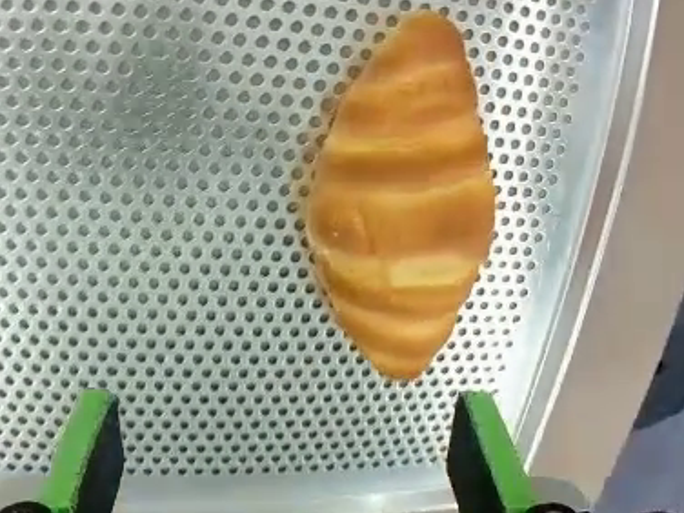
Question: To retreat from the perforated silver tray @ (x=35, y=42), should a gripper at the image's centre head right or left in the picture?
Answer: Right

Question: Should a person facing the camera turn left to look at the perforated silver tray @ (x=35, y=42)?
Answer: No

